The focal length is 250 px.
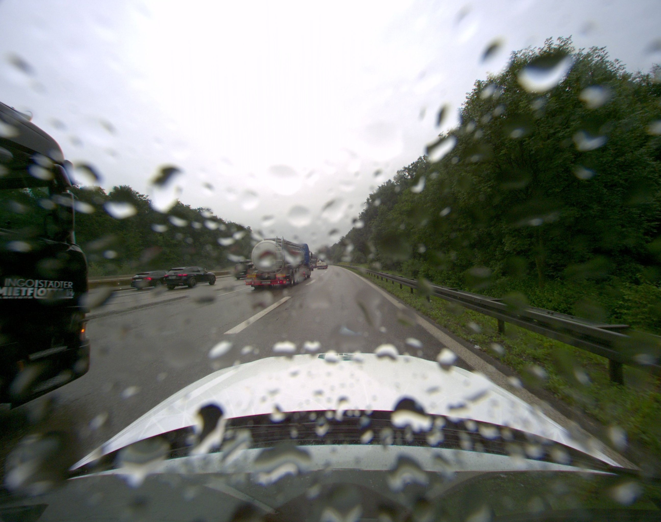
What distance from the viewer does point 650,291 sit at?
256 inches

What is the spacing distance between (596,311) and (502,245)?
460 cm

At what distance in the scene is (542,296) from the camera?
9.94m

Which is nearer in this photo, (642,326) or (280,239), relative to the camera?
(642,326)

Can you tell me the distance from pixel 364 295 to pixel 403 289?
7.83 feet

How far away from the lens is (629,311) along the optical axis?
697 cm

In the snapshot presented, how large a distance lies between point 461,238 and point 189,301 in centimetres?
1556

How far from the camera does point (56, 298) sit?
2664 mm

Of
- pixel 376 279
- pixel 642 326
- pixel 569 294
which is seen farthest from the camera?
pixel 376 279

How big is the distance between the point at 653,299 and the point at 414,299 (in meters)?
6.11

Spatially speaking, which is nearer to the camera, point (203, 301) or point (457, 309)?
point (457, 309)

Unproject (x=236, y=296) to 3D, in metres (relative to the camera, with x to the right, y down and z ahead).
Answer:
(-4.74, 1.76, 11.88)

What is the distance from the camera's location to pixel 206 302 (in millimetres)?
10402

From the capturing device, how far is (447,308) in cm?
693

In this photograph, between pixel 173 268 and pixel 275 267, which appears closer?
pixel 275 267

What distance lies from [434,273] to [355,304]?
13552 mm

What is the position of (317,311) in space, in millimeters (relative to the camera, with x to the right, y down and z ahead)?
(-539, 1574, 7635)

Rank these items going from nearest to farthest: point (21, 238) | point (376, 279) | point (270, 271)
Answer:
point (21, 238), point (270, 271), point (376, 279)

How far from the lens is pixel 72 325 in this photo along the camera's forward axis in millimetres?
2807

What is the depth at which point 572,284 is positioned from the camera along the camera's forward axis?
30.0 feet

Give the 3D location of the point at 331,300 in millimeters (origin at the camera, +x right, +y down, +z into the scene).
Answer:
(-136, 1598, 9738)

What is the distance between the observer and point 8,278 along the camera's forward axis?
225 centimetres

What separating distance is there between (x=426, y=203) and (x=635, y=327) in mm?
16612
